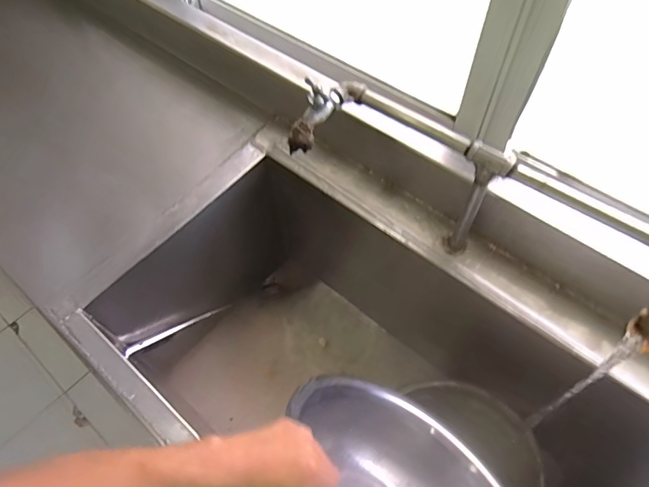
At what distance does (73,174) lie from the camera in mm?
1287

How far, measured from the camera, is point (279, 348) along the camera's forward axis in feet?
3.57

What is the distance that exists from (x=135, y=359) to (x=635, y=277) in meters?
0.88

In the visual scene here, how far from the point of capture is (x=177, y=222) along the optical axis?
2.757 ft

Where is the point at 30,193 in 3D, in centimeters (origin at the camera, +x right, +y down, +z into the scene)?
(-85.2, -14.0, 128.1)

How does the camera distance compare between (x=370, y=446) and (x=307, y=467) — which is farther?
(x=370, y=446)

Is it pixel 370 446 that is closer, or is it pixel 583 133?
pixel 370 446

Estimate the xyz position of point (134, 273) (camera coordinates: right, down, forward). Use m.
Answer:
(-0.355, 0.059, 0.815)

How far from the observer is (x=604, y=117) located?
3.132ft

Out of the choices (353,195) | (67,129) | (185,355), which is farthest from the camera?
(67,129)

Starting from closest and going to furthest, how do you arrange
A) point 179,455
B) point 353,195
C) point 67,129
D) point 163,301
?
point 179,455 → point 353,195 → point 163,301 → point 67,129

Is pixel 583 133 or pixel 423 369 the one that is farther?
pixel 423 369

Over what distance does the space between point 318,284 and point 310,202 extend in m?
0.22

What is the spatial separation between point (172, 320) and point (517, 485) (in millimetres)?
771

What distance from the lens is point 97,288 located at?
0.78 metres

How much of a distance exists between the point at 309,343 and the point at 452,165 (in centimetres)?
57.3

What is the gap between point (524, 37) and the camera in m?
0.65

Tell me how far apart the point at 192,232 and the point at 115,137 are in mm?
606

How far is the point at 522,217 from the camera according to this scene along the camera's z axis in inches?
29.12

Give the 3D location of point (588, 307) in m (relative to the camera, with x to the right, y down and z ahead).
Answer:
(0.399, 0.100, 0.673)

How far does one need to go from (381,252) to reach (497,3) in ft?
2.06

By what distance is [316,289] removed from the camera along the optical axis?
3.886 ft

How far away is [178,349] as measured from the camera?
39.39 inches
